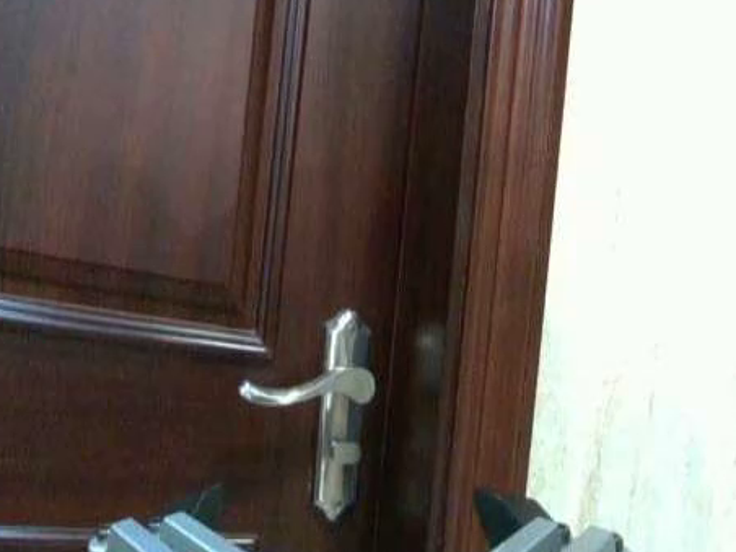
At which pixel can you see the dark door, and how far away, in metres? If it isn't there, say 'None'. 39,170, 0.410 meters
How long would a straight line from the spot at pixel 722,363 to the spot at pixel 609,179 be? The estimated distance from the spot at pixel 609,179 to the spot at pixel 722,363 is 0.188 meters.
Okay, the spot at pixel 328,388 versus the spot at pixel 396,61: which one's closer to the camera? Measured from the camera, the closer of the spot at pixel 328,388 and the spot at pixel 396,61 is the spot at pixel 328,388.
